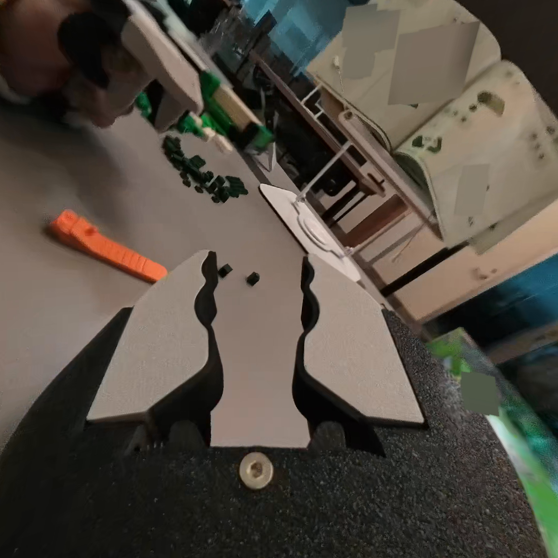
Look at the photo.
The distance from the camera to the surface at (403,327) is 0.09 m.
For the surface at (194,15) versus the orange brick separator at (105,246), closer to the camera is the orange brick separator at (105,246).
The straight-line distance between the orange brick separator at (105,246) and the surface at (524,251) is 3.99 m.
